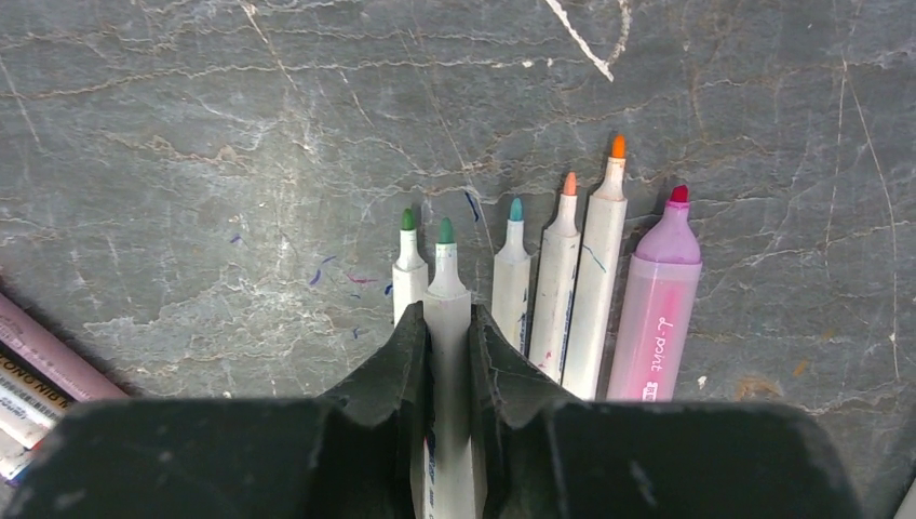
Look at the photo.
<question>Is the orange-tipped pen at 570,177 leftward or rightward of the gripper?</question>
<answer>right</answer>
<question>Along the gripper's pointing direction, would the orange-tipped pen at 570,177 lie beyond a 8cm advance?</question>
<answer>no</answer>
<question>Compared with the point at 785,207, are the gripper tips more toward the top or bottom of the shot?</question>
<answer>bottom</answer>
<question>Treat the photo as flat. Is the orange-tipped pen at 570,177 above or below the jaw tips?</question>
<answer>above</answer>
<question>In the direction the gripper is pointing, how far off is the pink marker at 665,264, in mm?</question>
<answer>~17mm</answer>
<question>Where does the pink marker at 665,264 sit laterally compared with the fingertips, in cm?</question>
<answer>7.3cm to the right</answer>
